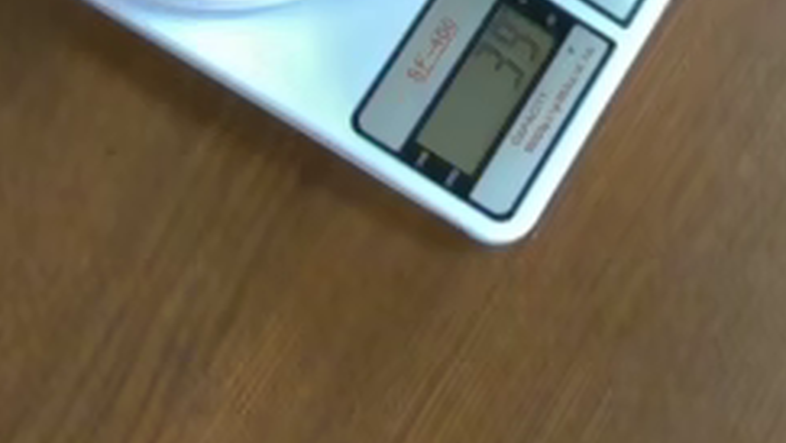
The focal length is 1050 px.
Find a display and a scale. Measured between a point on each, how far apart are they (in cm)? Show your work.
Display: at (512, 53), depth ≈ 32.2 cm
Scale: at (431, 24), depth ≈ 31.8 cm
Offset across the image ≈ 2.6 cm
Depth offset = 32.2 − 31.8 = 0.4 cm
Total distance = √(offset across the image² + depth offset²) = √(2.6² + 0.4²) = 2.6 cm
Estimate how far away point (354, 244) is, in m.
0.33
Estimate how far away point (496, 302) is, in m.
0.33
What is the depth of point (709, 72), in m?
0.34
